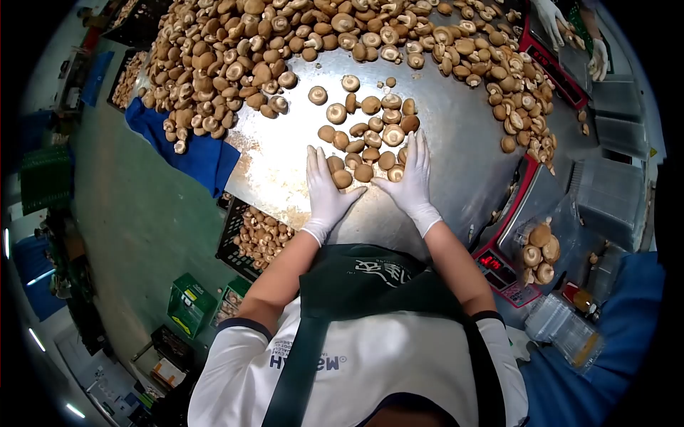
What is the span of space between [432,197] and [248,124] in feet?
1.53

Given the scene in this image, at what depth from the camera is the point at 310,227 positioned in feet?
1.42

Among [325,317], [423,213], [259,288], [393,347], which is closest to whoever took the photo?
[393,347]

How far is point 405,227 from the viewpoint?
48.0 centimetres

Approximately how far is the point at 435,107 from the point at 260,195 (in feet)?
1.51

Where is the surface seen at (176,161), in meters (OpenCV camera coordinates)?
(-0.481, -0.156, 0.504)

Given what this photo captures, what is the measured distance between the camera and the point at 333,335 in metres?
0.20

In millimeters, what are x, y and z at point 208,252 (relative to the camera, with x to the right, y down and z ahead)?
(-1029, 302, 1484)

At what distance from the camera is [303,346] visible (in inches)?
7.56

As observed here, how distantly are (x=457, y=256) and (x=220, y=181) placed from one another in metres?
0.57

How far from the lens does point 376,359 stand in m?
0.19

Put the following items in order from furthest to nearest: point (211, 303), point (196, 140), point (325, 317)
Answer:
1. point (211, 303)
2. point (196, 140)
3. point (325, 317)

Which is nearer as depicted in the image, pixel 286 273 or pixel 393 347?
pixel 393 347

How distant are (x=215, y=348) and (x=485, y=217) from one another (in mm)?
594

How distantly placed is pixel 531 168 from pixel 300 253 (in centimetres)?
53.5

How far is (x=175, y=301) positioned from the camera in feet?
5.14

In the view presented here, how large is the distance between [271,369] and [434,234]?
1.134 feet

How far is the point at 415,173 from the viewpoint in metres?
0.40

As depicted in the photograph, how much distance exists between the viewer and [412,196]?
0.40 meters

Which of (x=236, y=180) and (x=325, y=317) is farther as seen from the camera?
(x=236, y=180)

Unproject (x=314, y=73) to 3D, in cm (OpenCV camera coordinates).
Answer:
(-5.6, -32.4, 42.8)

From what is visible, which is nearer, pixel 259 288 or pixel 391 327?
pixel 391 327

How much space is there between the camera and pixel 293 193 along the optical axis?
495 mm
